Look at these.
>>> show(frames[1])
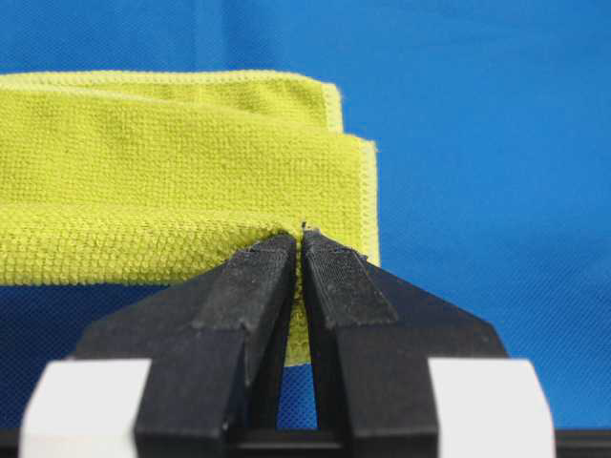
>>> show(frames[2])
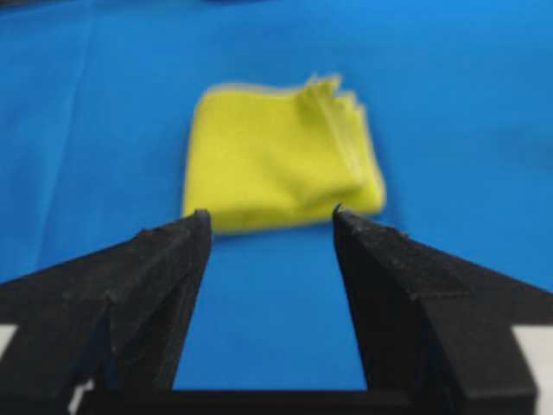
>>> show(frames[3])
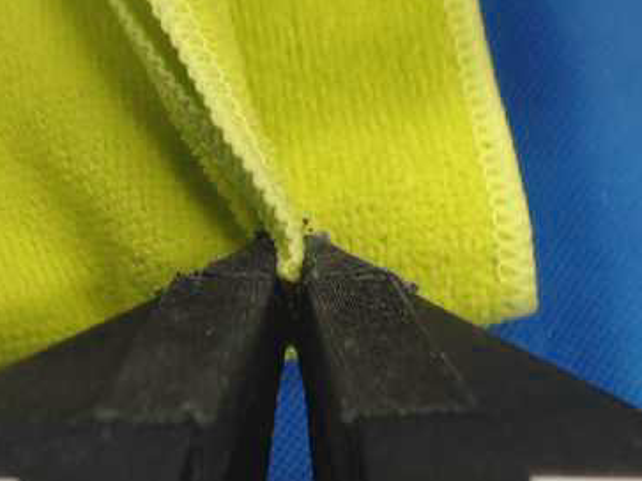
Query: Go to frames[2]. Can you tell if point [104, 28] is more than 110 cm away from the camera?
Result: no
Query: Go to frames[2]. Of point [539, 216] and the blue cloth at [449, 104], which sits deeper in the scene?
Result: the blue cloth at [449, 104]
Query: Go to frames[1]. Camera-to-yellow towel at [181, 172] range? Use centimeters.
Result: roughly 19.7 cm
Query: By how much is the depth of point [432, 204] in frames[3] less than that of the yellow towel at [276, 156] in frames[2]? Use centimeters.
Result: 28.0 cm
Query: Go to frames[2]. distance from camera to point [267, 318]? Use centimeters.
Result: roughly 37.0 cm
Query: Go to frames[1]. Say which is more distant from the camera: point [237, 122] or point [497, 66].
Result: point [497, 66]
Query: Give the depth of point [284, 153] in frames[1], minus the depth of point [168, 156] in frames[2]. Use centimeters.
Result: -27.6 cm
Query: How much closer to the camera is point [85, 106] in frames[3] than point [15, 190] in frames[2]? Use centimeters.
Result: 30.5 cm
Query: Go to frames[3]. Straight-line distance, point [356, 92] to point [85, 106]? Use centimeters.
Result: roughly 4.1 cm
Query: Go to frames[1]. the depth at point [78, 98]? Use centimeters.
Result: roughly 20.7 cm
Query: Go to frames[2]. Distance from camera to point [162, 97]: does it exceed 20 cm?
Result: yes
